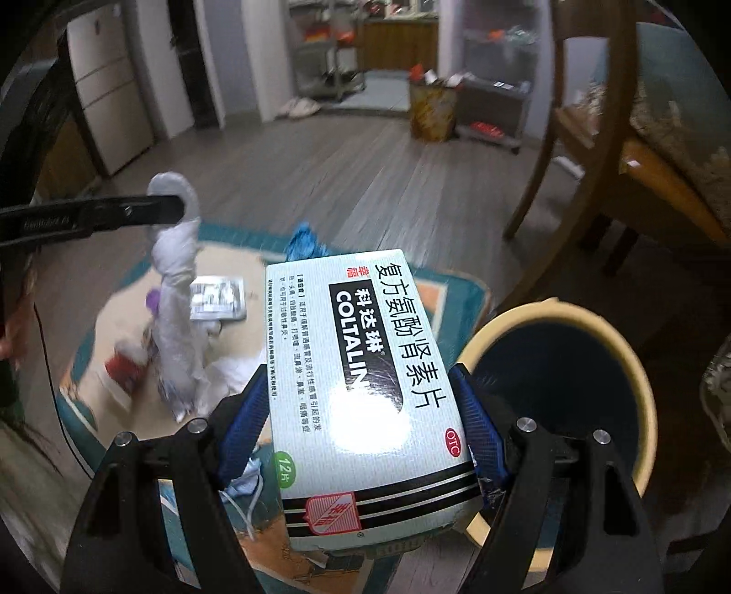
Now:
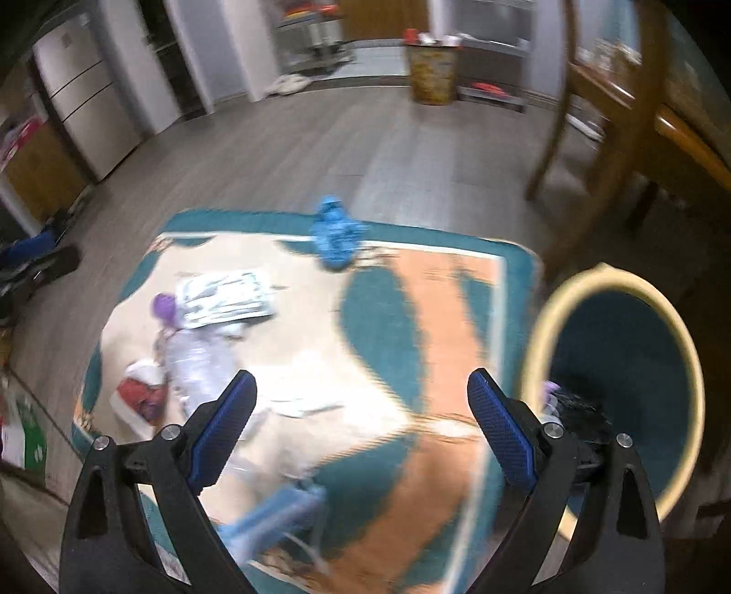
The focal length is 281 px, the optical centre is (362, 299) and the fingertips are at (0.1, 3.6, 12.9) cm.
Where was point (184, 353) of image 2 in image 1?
[168, 341]
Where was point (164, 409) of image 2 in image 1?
[143, 385]
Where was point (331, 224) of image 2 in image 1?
[303, 248]
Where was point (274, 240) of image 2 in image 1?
[254, 256]
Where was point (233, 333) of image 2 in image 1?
[211, 330]
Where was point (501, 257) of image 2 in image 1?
[444, 287]
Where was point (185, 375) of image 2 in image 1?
[167, 359]
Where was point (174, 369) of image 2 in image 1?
[158, 353]
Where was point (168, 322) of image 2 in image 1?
[157, 314]
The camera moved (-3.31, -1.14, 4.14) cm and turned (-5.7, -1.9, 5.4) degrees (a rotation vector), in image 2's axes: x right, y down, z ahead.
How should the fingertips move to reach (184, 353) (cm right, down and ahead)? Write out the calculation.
Same point in image 1: (168, 341)
Lens distortion: too large to triangulate
Estimated depth: about 20.3 cm
Right of the camera: about -15.3 cm
Down from the camera: about 4.7 cm
Offset = (right, down, depth) - fingertips = (-15.3, 4.7, 20.3) - (0.1, 3.6, 12.9) = (-15.4, 1.1, 7.4) cm
Between the fingers? no
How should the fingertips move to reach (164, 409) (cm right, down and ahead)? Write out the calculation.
Same point in image 1: (143, 385)
Lens distortion: too large to triangulate
Estimated depth: about 21.6 cm
Right of the camera: about -20.1 cm
Down from the camera: about 11.2 cm
Offset = (right, down, depth) - fingertips = (-20.1, 11.2, 21.6) - (0.1, 3.6, 12.9) = (-20.2, 7.6, 8.7) cm
Between the fingers? no
